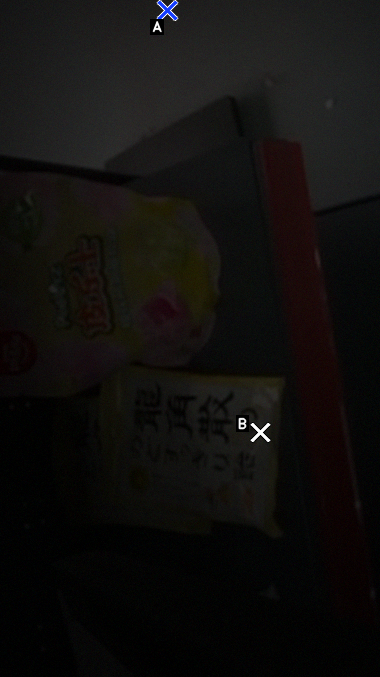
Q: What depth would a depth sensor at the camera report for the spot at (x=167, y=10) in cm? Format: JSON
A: {"estimate_cm": 141.6}
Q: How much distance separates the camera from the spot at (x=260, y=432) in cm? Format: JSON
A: {"estimate_cm": 63.1}
